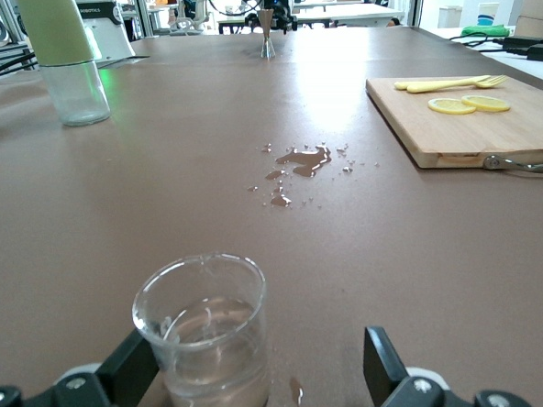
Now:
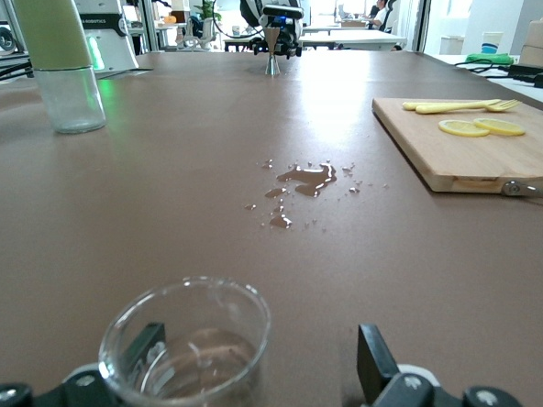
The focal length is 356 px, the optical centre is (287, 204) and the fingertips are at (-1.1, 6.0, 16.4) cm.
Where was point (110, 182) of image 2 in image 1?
[121, 171]
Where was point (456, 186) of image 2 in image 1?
[441, 162]
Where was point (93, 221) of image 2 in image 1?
[109, 208]
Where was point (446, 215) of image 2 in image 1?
[431, 189]
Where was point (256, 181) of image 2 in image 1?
[256, 165]
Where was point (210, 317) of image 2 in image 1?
[216, 287]
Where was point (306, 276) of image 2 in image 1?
[304, 247]
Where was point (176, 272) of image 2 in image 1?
[186, 250]
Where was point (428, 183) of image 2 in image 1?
[416, 160]
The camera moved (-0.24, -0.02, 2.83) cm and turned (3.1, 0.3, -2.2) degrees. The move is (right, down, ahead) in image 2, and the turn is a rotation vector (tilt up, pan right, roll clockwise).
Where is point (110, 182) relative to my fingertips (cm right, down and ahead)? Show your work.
Same point in image 1: (121, 171)
Lens distortion: small, but the point shifts too little to triangulate reliably
Depth by eye: about 34.3 cm
Right of the camera = (x - centre x) * depth / focal length = (110 - 287) * 34.3 / 356 = -17.1 cm
Down from the camera = (y - centre y) * depth / focal length = (182 - 204) * 34.3 / 356 = -2.1 cm
From the fingertips = (right, down, depth) - fingertips = (-17.1, -2.1, 34.3) - (-1.1, 6.0, 16.4) = (-16.0, -8.1, 17.9) cm
If I closed now, would that point be between the fingertips? no
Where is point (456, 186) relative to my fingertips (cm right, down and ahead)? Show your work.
Same point in image 1: (441, 162)
Lens distortion: small
Corrected for the turn = (441, 162) rotated by (-3.1, -0.3, 2.2) degrees = (439, 187)
Parallax in x = 439 - 456 = -17 px
Pixels from centre = 439 - 287 = 152 px
Depth = (focal length * move right - pixels from centre * move ahead) / parallax = (356 * (-0.24) - 152 * 2.83) / (-17) = (-85.44 - 430.16) / (-17) = -515.6 / (-17) = 30.3 cm
Right of the camera = (x - centre x) * depth / focal length = (456 - 287) * 30.3 / 356 = 14.4 cm
Down from the camera = (y - centre y) * depth / focal length = (186 - 204) * 30.3 / 356 = -1.5 cm
From the fingertips = (right, down, depth) - fingertips = (14.4, -1.5, 30.3) - (-1.1, 6.0, 16.4) = (15.5, -7.5, 13.9) cm
If I closed now, would that point be between the fingertips? no
